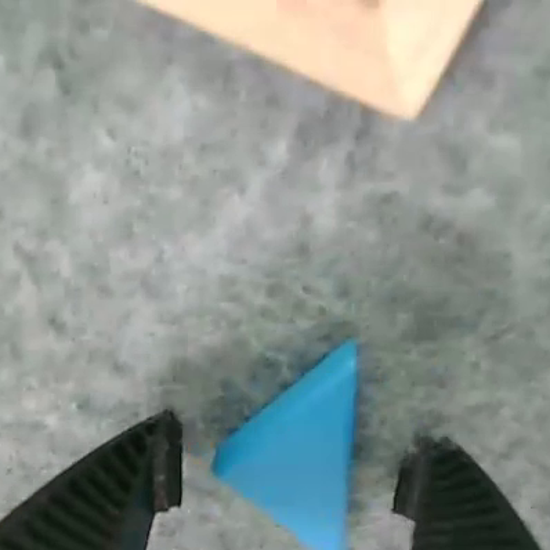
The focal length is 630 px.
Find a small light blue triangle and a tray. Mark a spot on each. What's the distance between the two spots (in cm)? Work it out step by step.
Small light blue triangle: pixel (300, 449), depth ≈ 12.1 cm
Tray: pixel (376, 54), depth ≈ 8.5 cm
Offset in the image plane ≈ 6.1 cm
Depth offset = 12.1 - 8.5 = 3.6 cm
Distance = sqrt(offset in the image plane^2 + depth offset^2) = sqrt(6.1^2 + 3.6^2) = 7.1 cm
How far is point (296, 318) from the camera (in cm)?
11.3
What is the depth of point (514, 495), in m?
0.13
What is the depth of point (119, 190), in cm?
10.3
